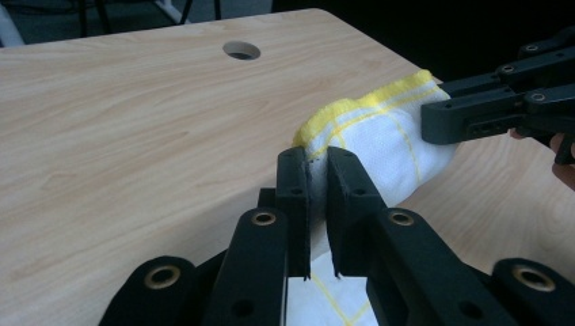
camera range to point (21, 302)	159 millimetres
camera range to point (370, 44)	493 millimetres
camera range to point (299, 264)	79 millimetres
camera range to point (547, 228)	283 millimetres
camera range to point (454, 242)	248 millimetres
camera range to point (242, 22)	446 millimetres
